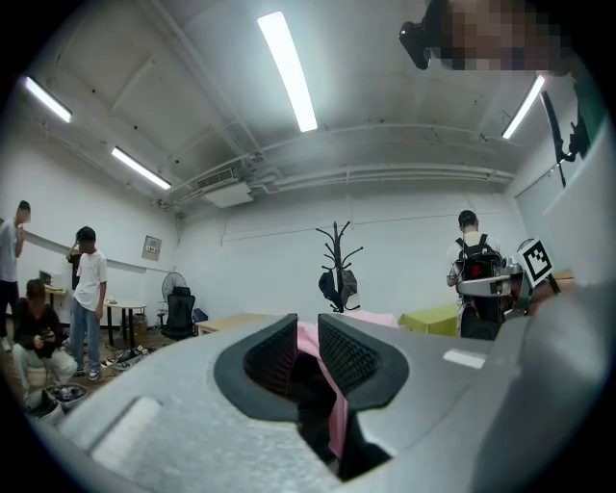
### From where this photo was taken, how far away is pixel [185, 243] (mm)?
It's 3272 mm away.

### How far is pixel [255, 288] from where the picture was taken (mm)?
Somewhere near 2452 mm.

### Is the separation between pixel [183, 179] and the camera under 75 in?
No.

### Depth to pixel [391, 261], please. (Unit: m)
It's 2.032 m away.

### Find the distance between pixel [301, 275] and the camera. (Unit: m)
That's 2.318 m.

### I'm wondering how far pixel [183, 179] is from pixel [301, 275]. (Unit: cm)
324.8 cm or so.

